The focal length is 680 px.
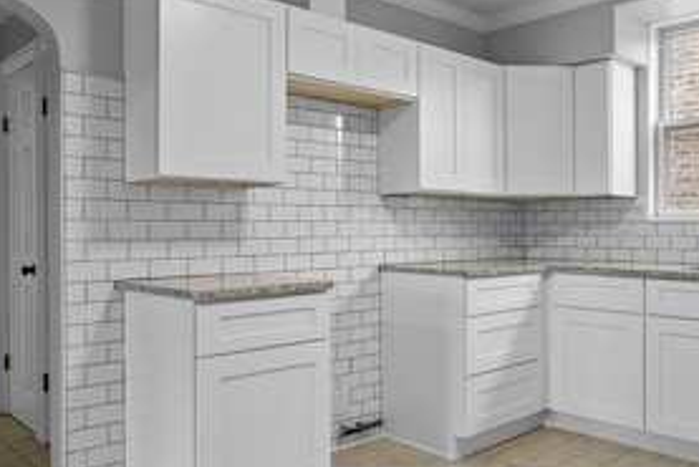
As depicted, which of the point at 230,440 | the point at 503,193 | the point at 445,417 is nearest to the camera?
the point at 230,440

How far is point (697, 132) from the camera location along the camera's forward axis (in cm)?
399

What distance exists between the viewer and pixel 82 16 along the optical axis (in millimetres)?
3101

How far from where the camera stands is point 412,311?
151 inches

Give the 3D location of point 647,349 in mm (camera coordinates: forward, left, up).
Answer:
(3369, -1572, -610)

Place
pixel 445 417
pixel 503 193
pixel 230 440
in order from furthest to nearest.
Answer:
1. pixel 503 193
2. pixel 445 417
3. pixel 230 440

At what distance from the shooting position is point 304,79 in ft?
11.2

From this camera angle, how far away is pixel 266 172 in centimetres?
317

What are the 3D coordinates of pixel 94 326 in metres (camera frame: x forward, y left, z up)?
(3.04, 1.02, -0.39)

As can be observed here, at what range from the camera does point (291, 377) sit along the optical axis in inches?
111

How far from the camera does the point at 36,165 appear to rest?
435 centimetres

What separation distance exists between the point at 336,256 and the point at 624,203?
187 centimetres

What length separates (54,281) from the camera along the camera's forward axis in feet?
10.5

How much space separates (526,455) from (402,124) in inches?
77.1

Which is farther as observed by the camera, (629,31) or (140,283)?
(629,31)

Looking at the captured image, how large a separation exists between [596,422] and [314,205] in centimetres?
199

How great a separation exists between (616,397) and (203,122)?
2.50 meters

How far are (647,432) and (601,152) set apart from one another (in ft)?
5.50

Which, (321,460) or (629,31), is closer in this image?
(321,460)

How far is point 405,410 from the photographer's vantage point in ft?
12.6

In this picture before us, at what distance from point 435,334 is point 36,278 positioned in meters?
2.43

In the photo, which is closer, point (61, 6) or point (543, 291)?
point (61, 6)

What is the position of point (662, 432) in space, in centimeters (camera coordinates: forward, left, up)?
(330, -163, -103)
